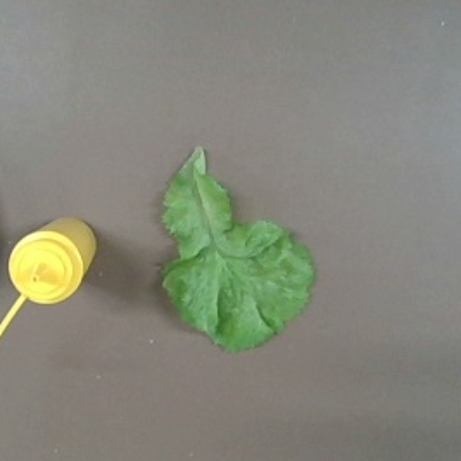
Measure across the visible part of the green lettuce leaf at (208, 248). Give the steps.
Physical span ≈ 14.6 cm
Edge pixels: (163, 206), (288, 323)
Apparent span = sqrt((288 - 163)^2 + (323 - 206)^2) = 171 px
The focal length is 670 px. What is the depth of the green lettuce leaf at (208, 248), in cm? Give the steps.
Depth = focal length * physical span / apparent span = 670 * 14.6 / 171 = 57.2 cm
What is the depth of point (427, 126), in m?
0.548
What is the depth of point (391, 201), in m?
0.559
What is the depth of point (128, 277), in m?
0.574
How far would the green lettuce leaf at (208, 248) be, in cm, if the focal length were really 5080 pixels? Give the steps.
Depth = focal length * physical span / apparent span = 5080 * 14.6 / 171 = 433.7 cm
